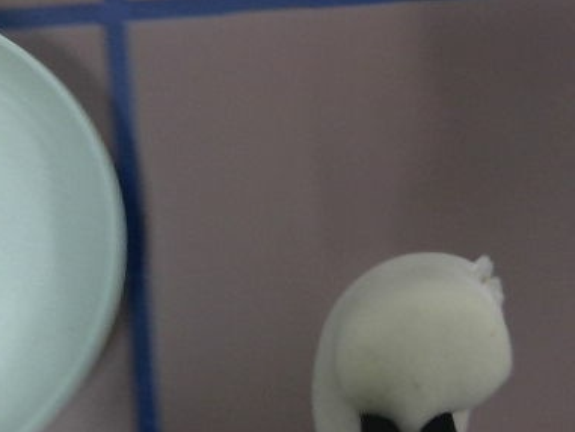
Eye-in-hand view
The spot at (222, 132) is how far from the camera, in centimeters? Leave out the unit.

31.5

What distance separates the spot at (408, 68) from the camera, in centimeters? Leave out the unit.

31.8

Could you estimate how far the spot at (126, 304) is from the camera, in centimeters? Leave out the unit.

31.3

